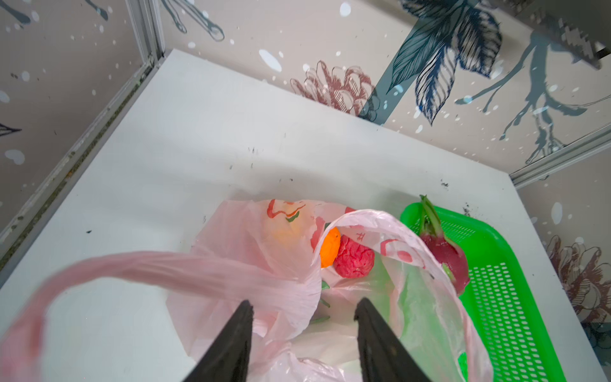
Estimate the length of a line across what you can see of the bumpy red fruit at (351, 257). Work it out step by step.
Real size ≈ 6.1 cm
Opposite edges: (338, 254), (373, 264)
Size in the image = sqrt((373 - 338)^2 + (264 - 254)^2) = 36 px
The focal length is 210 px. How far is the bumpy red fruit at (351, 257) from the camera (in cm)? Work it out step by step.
Distance from the camera = focal length * real size / size in the image = 210 * 6.1 / 36 = 35.6 cm
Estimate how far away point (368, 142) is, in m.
0.59
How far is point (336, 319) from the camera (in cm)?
34.5
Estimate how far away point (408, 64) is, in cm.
52.8
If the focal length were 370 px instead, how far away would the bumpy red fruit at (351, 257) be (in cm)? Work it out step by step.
Distance from the camera = focal length * real size / size in the image = 370 * 6.1 / 36 = 62.7 cm
